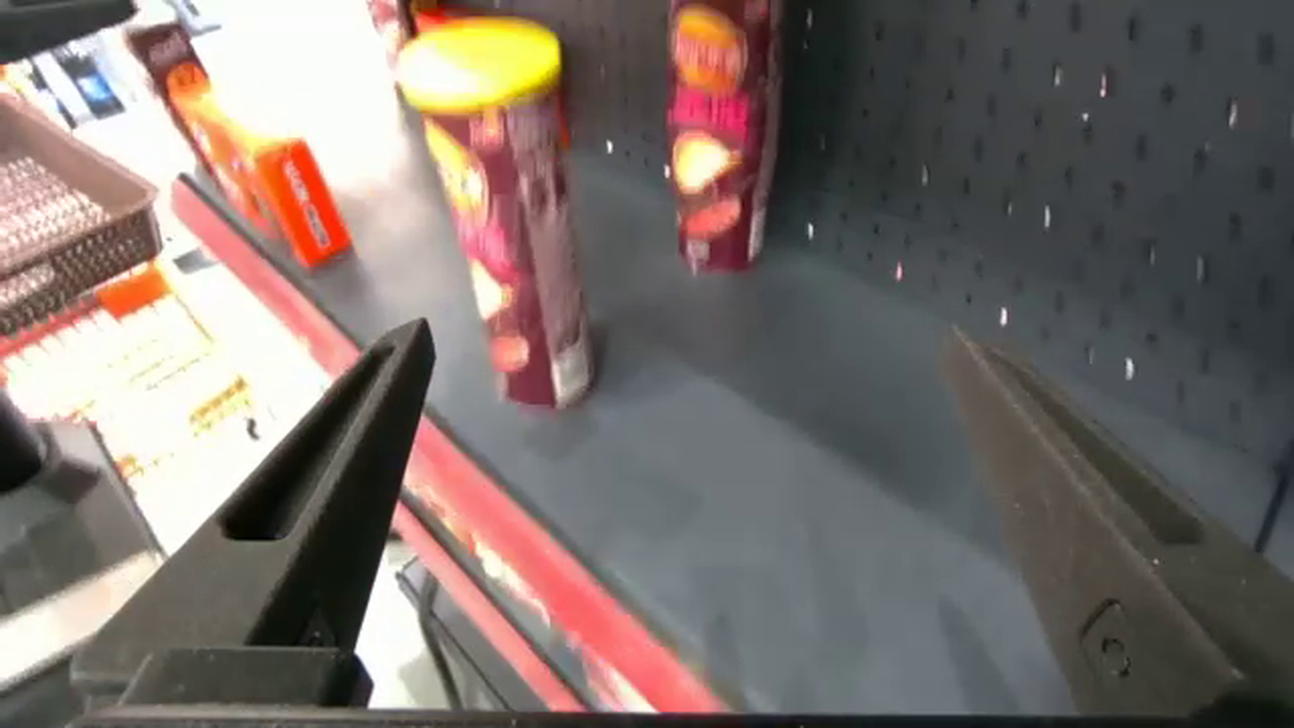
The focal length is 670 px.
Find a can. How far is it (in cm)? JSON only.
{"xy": [724, 31], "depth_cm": 38.5}
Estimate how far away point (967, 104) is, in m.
0.39
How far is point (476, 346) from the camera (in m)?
0.47
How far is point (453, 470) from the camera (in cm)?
40.3
